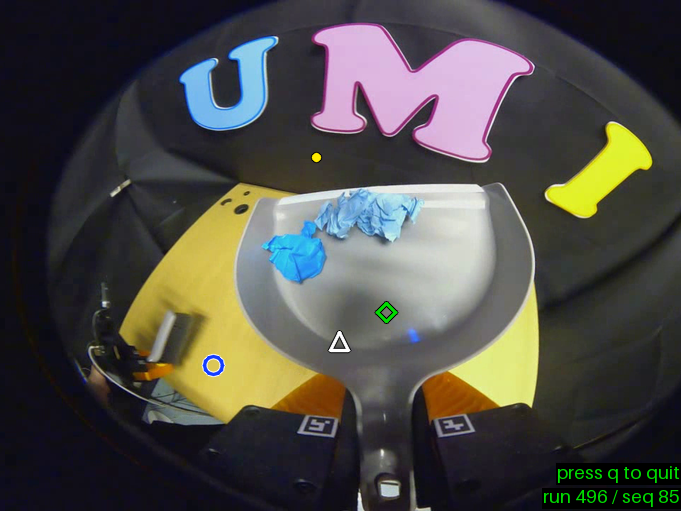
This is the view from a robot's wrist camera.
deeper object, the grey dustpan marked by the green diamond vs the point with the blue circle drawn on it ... The point with the blue circle drawn on it
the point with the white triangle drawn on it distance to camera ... 15.6 cm
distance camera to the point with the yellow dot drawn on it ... 50.0 cm
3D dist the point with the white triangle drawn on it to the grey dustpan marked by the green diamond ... 4.3 cm
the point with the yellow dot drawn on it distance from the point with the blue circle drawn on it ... 59.4 cm
